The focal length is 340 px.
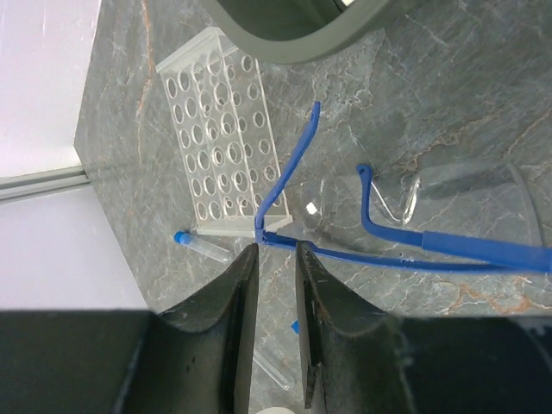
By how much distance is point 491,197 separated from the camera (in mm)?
152

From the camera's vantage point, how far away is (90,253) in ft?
1.867

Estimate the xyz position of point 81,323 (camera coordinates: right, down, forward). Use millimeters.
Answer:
(-20, 12, 34)

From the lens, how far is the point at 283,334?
0.954ft

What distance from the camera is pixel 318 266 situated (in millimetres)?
113

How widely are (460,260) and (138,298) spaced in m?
0.540

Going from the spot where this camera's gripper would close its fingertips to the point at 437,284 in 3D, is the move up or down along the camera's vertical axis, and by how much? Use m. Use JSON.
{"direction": "down", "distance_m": 0.022}

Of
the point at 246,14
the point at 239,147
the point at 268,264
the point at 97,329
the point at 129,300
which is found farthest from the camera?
the point at 129,300

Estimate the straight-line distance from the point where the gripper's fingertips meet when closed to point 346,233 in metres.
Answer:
0.078

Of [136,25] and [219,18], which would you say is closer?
[219,18]

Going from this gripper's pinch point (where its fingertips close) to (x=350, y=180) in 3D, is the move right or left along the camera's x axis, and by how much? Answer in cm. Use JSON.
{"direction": "right", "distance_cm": 4.3}

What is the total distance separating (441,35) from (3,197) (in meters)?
0.639

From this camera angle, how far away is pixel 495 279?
160 millimetres

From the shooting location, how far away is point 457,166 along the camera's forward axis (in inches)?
6.23

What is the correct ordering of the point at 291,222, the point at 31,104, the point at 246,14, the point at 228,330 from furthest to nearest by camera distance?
the point at 31,104 → the point at 291,222 → the point at 246,14 → the point at 228,330

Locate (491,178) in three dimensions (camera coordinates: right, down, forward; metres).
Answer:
(0.094, -0.013, 0.150)

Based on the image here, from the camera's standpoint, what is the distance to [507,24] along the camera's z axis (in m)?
0.132

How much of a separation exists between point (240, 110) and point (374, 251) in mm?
138

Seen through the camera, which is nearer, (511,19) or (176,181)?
(511,19)

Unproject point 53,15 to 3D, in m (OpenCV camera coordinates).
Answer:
(-0.240, -0.203, 0.354)

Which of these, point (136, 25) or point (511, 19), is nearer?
point (511, 19)

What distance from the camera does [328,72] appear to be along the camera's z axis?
0.193 metres

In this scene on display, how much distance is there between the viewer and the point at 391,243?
19.4 cm

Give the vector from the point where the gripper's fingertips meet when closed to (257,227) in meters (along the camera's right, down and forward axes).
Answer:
(-0.014, -0.006, 0.072)

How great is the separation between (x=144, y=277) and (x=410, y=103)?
1.459 ft

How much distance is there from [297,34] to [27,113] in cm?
46.8

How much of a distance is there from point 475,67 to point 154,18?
0.272 meters
